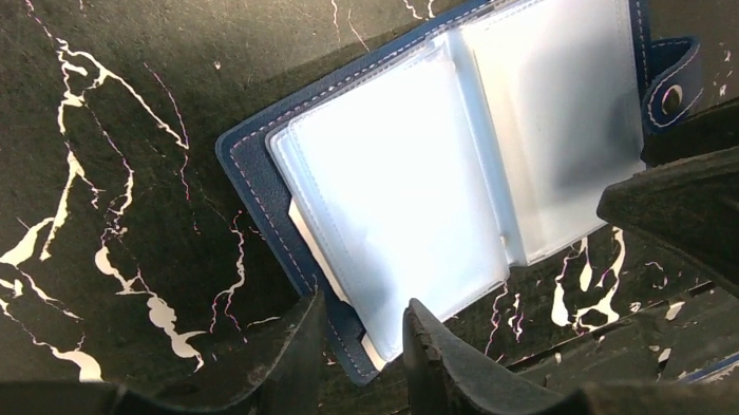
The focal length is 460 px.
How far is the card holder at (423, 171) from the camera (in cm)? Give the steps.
Real size ≈ 15.0 cm
Opposite edges: (283, 265), (648, 43)
Apparent size = sqrt((648 - 283)^2 + (265 - 43)^2) = 427 px
Distance = focal length * real size / apparent size = 460 * 15.0 / 427 = 16.2 cm
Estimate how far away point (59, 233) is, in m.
0.142
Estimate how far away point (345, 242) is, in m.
0.148
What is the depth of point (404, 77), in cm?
14.0
